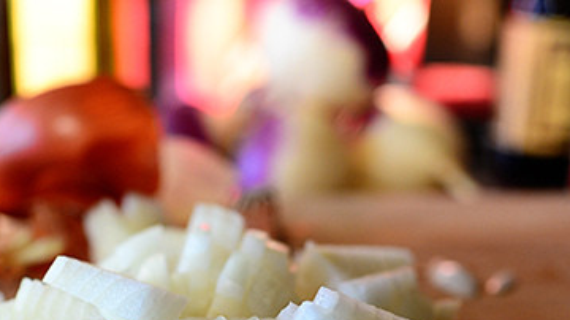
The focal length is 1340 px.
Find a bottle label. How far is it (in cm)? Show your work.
Location: (542, 83)
Edges: (529, 154), (553, 18)
Size in the image = √((553 - 529)² + (154 - 18)²) = 138 px
Real size ≈ 9.0 cm
Distance = focal length · real size / size in the image = 1340 · 9.0 / 138 = 87.4 cm
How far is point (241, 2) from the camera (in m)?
1.015
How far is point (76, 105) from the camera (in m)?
0.710
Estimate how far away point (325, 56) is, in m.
0.826
